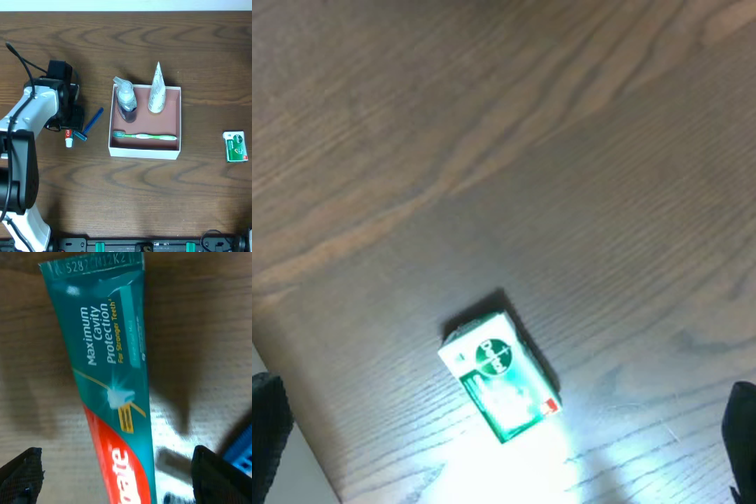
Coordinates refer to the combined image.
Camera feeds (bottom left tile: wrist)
What 3D move, in the hand's own frame, puts the fingertips on the tube near (110, 378)? [centimeters] Just the number. Use signs: + is right and down and forward.
(+0.1, -3.7, +0.2)
